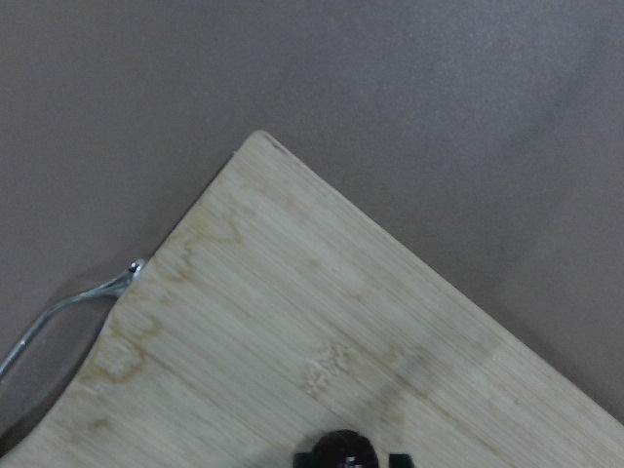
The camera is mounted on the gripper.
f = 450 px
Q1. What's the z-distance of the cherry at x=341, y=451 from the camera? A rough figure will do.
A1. roughly 15 centimeters

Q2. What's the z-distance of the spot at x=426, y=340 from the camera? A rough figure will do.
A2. roughly 17 centimeters

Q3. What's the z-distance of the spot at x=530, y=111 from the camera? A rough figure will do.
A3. roughly 18 centimeters

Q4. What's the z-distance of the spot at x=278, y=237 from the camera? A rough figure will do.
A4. roughly 16 centimeters

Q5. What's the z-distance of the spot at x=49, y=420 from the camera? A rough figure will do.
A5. roughly 16 centimeters

